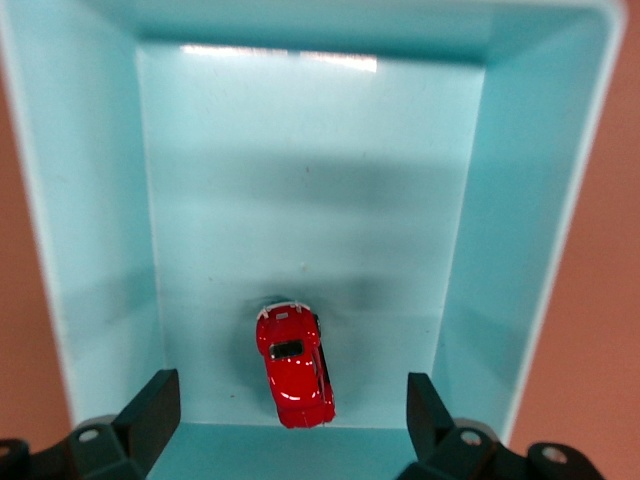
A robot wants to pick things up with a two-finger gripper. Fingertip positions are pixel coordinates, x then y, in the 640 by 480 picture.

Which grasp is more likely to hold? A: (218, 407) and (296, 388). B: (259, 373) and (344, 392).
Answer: B

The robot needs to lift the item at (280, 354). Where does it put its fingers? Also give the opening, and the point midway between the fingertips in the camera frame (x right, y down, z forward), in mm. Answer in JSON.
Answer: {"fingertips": [[259, 365], [339, 348]], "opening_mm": 61, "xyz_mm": [-18, 87, 290]}

